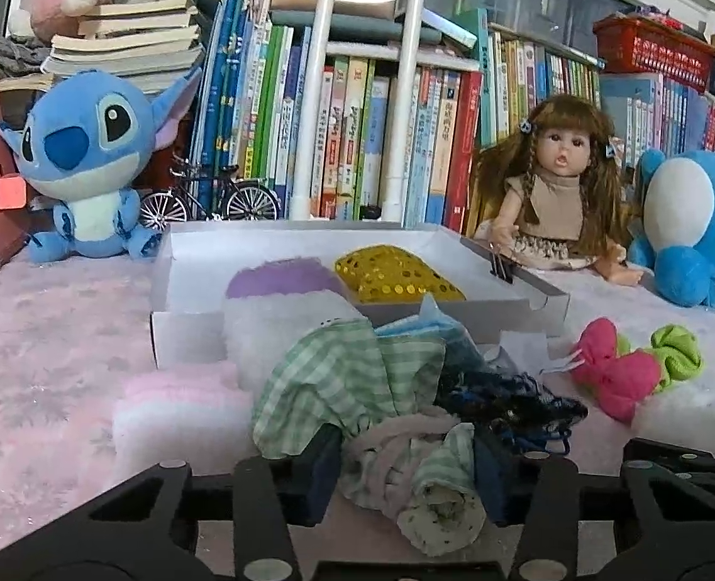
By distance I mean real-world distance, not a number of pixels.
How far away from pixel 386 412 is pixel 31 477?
160 mm

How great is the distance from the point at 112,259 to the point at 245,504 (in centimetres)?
39.9

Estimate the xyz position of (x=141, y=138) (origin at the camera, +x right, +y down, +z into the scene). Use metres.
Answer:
(-0.203, -0.143, 0.389)

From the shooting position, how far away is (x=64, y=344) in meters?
0.260

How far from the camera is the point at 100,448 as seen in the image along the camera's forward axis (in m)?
0.183

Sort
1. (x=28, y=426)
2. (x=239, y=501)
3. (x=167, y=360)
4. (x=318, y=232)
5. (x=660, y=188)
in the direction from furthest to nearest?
(x=660, y=188) > (x=318, y=232) > (x=167, y=360) > (x=28, y=426) > (x=239, y=501)

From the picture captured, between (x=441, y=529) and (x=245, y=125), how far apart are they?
1.651 ft

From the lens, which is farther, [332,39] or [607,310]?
[332,39]

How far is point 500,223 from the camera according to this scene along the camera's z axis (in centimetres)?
51.7

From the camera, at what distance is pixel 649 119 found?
1.924 feet

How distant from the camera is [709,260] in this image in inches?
18.55

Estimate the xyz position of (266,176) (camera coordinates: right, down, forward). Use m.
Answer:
(-0.114, -0.142, 0.569)

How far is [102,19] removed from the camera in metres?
0.447

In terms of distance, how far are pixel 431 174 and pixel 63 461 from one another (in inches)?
21.43

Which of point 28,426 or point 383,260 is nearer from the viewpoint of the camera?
point 28,426

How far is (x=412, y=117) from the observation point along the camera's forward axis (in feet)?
1.897

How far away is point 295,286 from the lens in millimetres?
312

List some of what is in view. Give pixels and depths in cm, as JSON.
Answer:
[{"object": "checked cloth", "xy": [412, 466], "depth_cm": 12.9}]
